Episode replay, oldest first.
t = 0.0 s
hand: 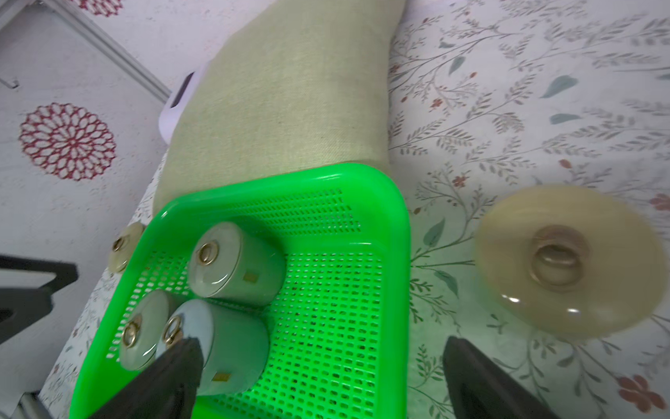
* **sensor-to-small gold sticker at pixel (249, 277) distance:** 28 centimeters
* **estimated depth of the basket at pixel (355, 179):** 23 centimeters
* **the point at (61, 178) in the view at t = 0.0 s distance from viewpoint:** 58 centimeters
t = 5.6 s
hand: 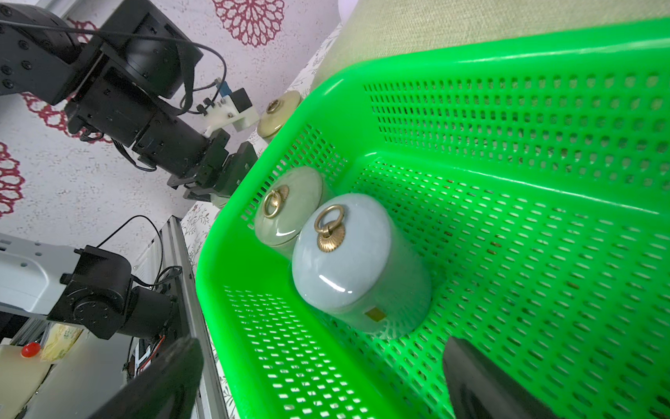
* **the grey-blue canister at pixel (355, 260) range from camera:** 16 centimeters
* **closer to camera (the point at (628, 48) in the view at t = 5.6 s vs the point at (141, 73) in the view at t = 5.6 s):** the point at (628, 48) in the view at t = 5.6 s
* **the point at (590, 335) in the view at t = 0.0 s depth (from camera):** 13 centimeters
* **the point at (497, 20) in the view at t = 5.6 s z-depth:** 18 centimeters
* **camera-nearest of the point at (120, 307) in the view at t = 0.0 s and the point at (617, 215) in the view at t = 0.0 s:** the point at (617, 215) in the view at t = 0.0 s
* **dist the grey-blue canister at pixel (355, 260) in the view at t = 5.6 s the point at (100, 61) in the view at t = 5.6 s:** 28 centimeters
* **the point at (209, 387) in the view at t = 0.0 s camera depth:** 24 centimeters
